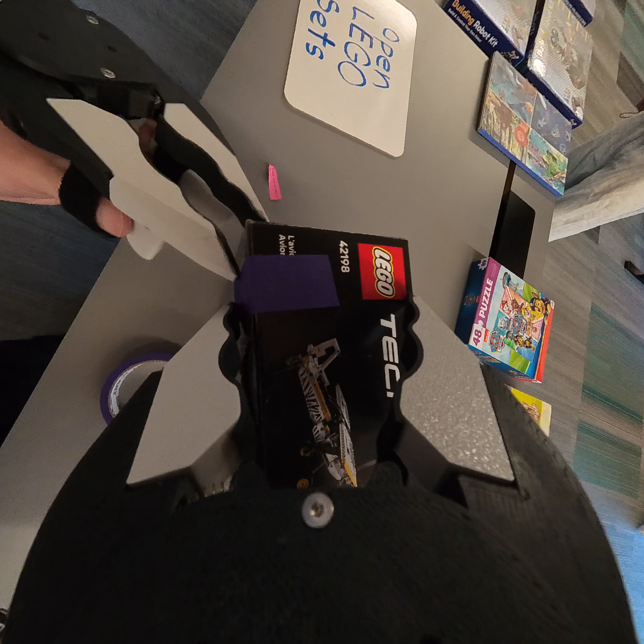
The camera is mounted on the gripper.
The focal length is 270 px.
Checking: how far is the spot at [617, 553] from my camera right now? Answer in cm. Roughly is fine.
Roughly 198 cm.
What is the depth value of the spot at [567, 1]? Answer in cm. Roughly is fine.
Roughly 79 cm.
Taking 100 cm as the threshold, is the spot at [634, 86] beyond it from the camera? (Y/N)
Y.
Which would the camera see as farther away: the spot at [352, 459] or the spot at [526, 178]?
The spot at [526, 178].
